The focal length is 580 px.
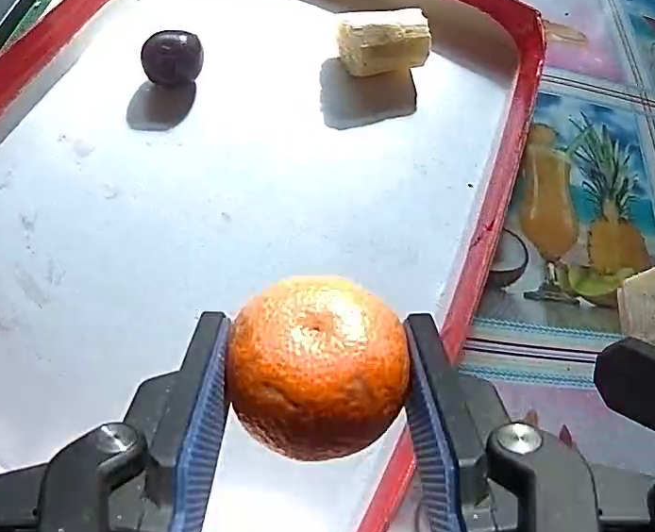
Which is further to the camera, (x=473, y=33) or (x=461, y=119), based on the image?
(x=473, y=33)

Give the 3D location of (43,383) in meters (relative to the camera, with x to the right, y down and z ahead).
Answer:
(-0.093, 0.042, 0.174)

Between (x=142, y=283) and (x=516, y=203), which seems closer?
(x=142, y=283)

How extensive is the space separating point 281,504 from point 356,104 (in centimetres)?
16.3

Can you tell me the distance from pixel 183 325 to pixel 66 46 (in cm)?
14.0

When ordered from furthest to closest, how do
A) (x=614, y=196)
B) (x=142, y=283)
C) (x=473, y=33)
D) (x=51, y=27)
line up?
(x=473, y=33) → (x=614, y=196) → (x=51, y=27) → (x=142, y=283)

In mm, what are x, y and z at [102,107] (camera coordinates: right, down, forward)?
(-96, -65, 226)

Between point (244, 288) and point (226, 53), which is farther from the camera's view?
point (226, 53)

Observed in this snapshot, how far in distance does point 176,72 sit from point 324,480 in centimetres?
16.4

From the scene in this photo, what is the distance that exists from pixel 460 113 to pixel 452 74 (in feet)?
0.083

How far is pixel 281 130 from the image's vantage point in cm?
23.1

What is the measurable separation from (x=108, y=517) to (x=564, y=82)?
11.11 inches

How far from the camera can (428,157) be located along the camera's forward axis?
0.234 metres

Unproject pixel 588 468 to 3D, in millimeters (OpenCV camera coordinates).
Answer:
(38, 31, 76)

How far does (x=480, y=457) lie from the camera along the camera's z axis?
0.267ft

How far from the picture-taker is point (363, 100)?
0.799 feet

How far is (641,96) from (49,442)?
31.7 cm

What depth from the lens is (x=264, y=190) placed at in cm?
21.8

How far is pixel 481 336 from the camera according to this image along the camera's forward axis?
0.669 ft

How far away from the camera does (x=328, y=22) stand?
0.264m

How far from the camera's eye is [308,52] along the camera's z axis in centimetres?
25.3

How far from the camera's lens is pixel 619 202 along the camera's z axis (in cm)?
24.0

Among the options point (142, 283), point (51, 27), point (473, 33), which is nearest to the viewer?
point (142, 283)
